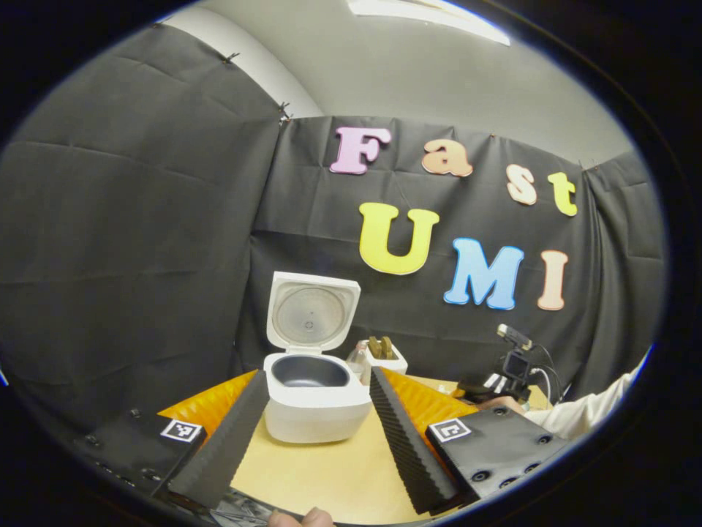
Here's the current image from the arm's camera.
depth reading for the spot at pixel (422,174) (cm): 103
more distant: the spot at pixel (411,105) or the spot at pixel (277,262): spot at pixel (411,105)
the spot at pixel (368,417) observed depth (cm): 56
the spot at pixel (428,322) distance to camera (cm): 97
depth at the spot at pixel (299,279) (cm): 61
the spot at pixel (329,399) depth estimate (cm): 40
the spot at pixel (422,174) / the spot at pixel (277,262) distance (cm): 86
